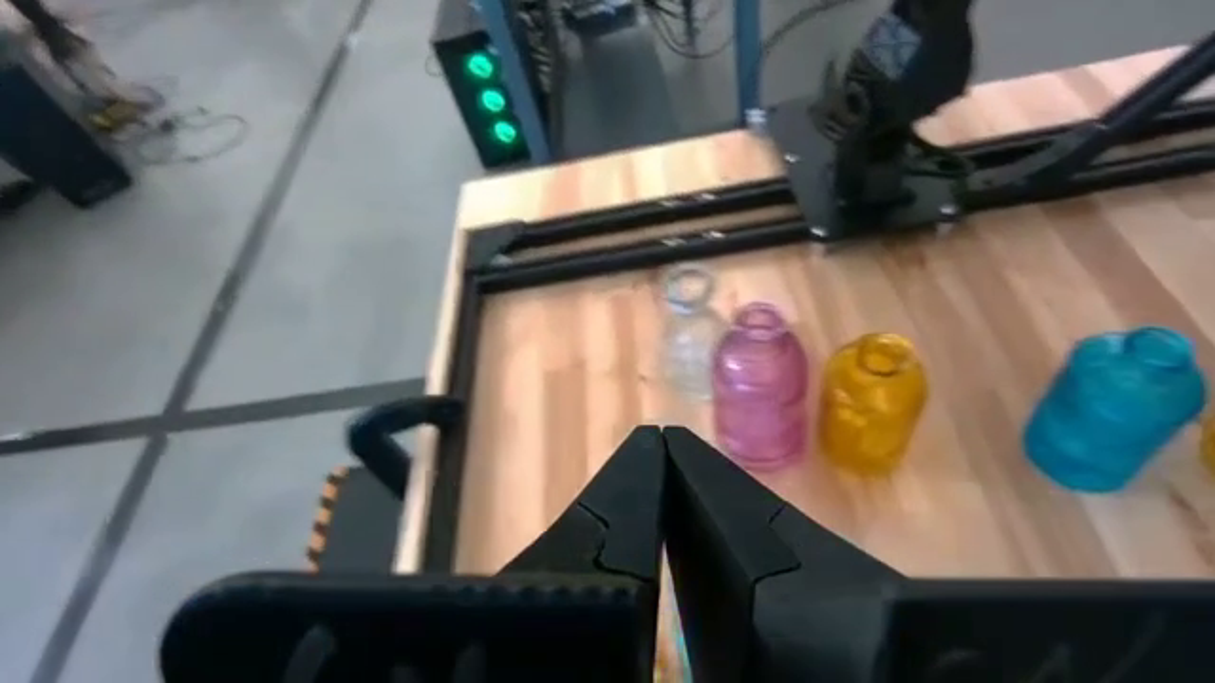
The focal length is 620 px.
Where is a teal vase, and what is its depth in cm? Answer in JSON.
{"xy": [1115, 403], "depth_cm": 32.4}
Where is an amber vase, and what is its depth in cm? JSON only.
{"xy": [874, 397], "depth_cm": 36.3}
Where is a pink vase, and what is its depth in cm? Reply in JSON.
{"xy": [762, 380], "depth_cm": 37.2}
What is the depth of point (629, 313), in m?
0.541
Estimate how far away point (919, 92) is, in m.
0.437
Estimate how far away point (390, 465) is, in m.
0.511
